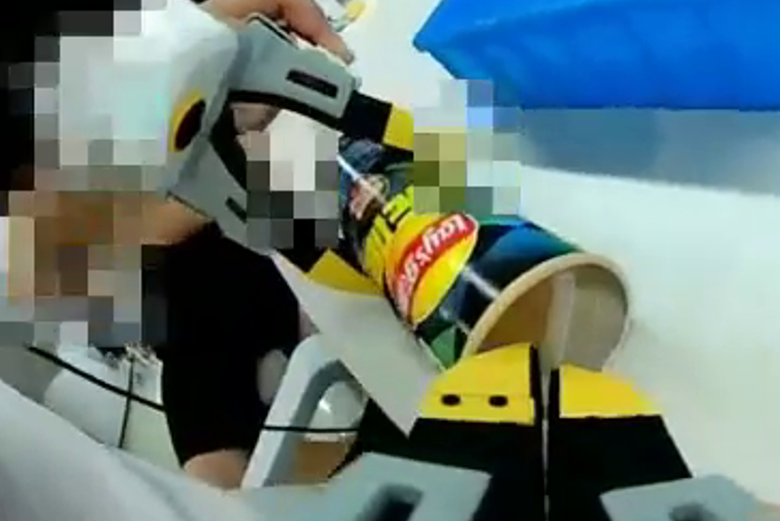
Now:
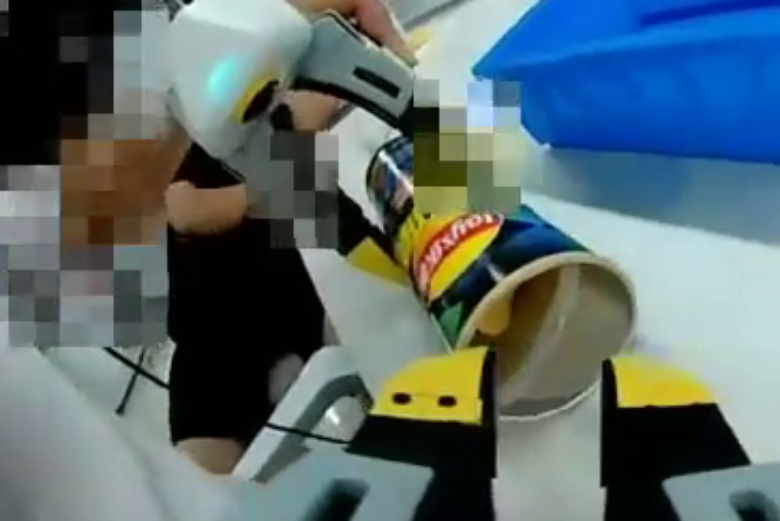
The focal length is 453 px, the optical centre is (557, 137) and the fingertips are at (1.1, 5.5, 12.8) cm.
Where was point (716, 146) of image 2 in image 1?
[664, 96]
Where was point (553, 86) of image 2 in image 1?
[494, 49]
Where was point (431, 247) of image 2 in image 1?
[405, 264]
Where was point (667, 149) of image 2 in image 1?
[614, 101]
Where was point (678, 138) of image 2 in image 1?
[624, 90]
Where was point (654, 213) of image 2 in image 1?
[612, 168]
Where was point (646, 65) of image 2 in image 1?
[586, 22]
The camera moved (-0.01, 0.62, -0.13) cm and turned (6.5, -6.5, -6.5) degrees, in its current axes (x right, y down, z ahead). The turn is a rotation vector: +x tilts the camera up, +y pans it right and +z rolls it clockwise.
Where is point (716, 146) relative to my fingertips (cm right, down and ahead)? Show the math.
In image 1: (664, 96)
Lens distortion: too large to triangulate
Depth by eye ≈ 19.7 cm
Right of the camera ≈ 7.3 cm
Down from the camera ≈ 0.4 cm
Offset = (right, down, depth) - fingertips = (7.3, 0.4, 19.7) - (1.1, 5.5, 12.8) = (6.2, -5.1, 6.9) cm
Would the fingertips close on that exact spot? no
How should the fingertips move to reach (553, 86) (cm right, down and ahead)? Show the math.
In image 1: (494, 49)
Lens distortion: too large to triangulate
Depth by eye ≈ 23.4 cm
Right of the camera = (x - centre x) * depth / focal length = (553 - 557) * 23.4 / 453 = -0.2 cm
Down from the camera = (y - centre y) * depth / focal length = (86 - 137) * 23.4 / 453 = -2.6 cm
Offset = (right, down, depth) - fingertips = (-0.2, -2.6, 23.4) - (1.1, 5.5, 12.8) = (-1.3, -8.1, 10.6) cm
Would the fingertips close on that exact spot? no
